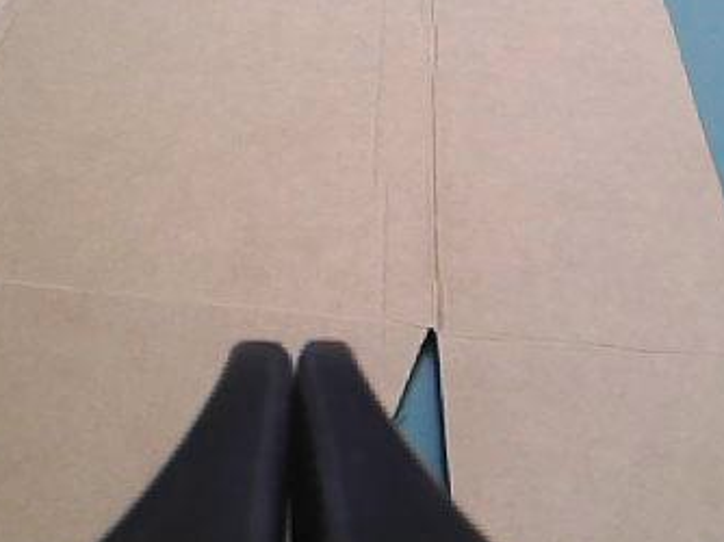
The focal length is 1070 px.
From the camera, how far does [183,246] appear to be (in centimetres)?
35.1

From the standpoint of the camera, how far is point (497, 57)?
1.423ft

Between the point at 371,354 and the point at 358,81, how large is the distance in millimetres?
137

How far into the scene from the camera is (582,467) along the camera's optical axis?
307 millimetres

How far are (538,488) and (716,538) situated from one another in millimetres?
45

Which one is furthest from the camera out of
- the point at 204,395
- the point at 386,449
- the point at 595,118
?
the point at 595,118

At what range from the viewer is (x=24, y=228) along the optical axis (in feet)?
1.154

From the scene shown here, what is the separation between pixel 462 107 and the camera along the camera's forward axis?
0.411 meters

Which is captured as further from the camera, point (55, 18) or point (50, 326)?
point (55, 18)

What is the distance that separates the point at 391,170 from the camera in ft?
1.257

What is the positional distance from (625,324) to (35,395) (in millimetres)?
179

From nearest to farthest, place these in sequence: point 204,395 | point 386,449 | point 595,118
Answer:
point 386,449
point 204,395
point 595,118

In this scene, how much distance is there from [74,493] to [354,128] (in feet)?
0.567

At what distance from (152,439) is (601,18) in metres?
0.270

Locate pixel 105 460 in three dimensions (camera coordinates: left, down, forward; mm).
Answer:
(70, 51, 297)

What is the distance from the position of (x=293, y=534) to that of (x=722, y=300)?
27.5cm

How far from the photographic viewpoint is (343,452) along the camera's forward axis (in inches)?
3.76

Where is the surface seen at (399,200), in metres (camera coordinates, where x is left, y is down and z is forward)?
(-0.013, -0.024, 0.373)

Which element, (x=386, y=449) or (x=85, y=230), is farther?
(x=85, y=230)

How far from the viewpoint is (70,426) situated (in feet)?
0.995

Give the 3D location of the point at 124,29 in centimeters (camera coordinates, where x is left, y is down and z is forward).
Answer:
(9.9, -10.0, 43.3)

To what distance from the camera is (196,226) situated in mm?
357
